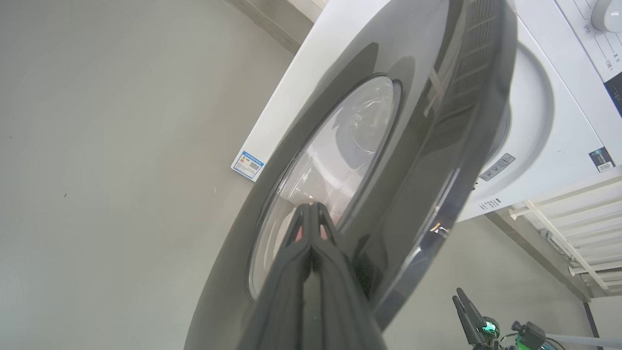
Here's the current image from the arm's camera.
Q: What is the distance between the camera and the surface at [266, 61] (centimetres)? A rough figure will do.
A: Approximately 106 centimetres.
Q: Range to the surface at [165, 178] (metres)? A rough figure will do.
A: Depth: 0.66 metres.
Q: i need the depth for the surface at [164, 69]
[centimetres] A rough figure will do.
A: Around 78 centimetres.
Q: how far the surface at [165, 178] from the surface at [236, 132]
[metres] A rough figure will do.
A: That's roughly 0.28 metres.
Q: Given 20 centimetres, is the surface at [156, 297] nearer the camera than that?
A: no
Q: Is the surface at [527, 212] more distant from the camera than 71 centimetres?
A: yes
